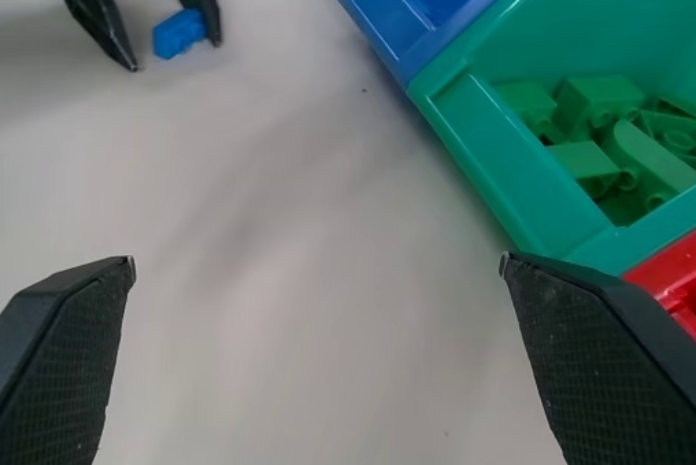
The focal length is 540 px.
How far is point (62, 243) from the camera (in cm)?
20.3
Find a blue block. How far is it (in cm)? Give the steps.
Location: (180, 30)
Endpoints: (169, 19), (187, 48)
Size in the image = √((187 - 169)² + (48 - 19)²) = 34 px
True size ≈ 1.7 cm
Distance from the camera = focal length · true size / size in the image = 540 · 1.7 / 34 = 27.0 cm
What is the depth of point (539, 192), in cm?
19.1
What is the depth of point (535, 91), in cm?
23.8
